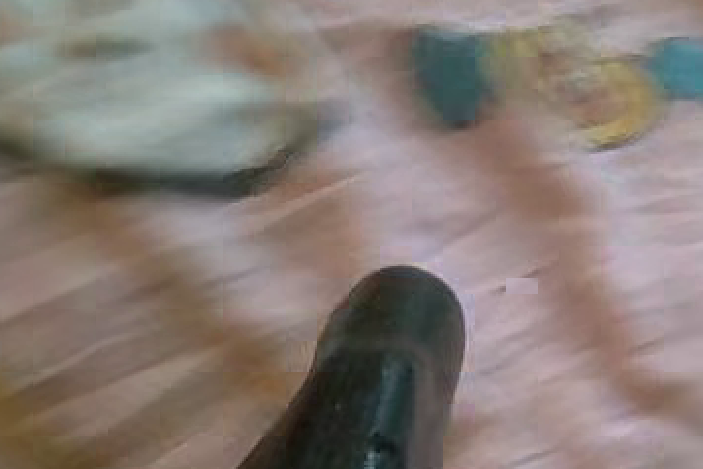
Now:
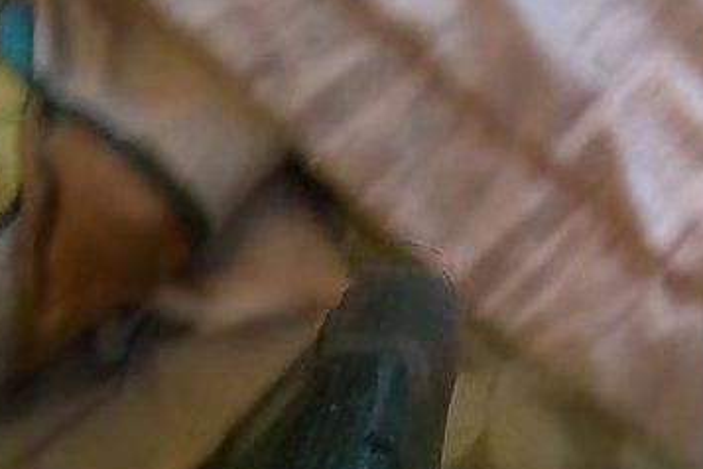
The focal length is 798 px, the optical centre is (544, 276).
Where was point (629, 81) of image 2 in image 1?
[515, 397]
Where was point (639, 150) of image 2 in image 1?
out of view
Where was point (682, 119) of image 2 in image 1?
[576, 449]
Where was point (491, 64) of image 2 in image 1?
hidden
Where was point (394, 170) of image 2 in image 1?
out of view
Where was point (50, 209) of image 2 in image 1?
out of view
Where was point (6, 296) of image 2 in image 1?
out of view
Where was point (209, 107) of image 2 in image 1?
out of view
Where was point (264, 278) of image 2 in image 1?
out of view
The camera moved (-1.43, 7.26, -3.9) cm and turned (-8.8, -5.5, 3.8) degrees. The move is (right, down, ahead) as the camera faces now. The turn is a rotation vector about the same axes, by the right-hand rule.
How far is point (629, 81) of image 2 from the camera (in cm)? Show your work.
In image 1: (515, 397)
Lens distortion: small
With the camera's turn undone = (515, 397) rotated by (8.8, 5.5, -3.8) degrees = (596, 273)
Shift in y = 273 - 81 = 192 px
Pixels from centre = 273 - 276 = -3 px
Depth = (focal length · move down - pixels from centre · move ahead) / shift = (798 · 7.26 - (-3) · (-3.9)) / 192 = (5793.48 - 11.7) / 192 = 5781.78 / 192 = 30.1 cm
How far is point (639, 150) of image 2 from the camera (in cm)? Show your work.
In image 1: out of view, so can't triangulate
Depth by eye ≈ 28.5 cm
